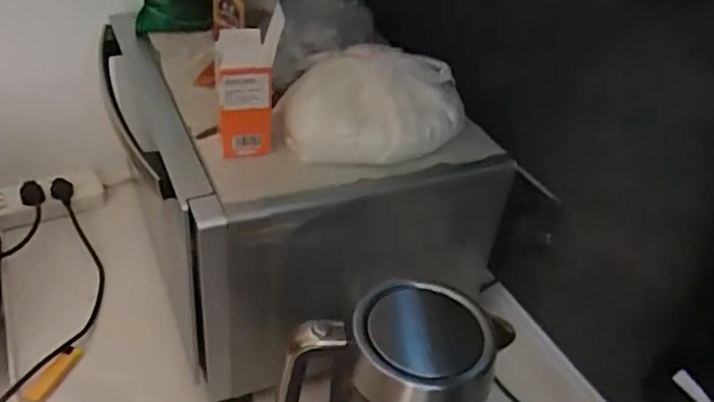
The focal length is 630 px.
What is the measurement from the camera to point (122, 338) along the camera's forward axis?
0.813m

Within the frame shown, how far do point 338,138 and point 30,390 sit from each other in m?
0.466

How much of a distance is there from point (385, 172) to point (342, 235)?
0.076 m

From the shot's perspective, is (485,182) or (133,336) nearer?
(485,182)

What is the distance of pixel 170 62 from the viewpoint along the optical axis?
0.779 metres

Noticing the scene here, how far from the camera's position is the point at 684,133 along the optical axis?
1.955ft

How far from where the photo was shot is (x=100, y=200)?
99.9 cm

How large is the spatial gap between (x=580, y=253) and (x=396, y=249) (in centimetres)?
20.4

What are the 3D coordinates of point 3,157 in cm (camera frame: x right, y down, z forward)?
(-64.2, -8.0, 114.0)

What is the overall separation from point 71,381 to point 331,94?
47.1 cm

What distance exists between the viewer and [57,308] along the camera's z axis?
805 millimetres

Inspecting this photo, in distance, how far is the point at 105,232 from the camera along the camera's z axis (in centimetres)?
95.4

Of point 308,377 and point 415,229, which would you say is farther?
point 308,377

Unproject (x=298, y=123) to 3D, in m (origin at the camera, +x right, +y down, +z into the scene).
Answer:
(-0.058, -0.076, 0.618)

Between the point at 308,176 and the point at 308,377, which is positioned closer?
the point at 308,176

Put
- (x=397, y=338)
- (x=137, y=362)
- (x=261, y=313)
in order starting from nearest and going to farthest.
1. (x=397, y=338)
2. (x=261, y=313)
3. (x=137, y=362)

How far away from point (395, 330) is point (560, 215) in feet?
0.762

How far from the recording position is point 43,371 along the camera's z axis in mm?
747

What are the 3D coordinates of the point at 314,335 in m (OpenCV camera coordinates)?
(-0.036, 0.116, 0.540)

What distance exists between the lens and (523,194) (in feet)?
2.254

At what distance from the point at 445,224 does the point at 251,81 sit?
241 millimetres

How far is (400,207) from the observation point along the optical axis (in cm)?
61.5

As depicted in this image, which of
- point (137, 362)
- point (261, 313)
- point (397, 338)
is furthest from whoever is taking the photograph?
point (137, 362)
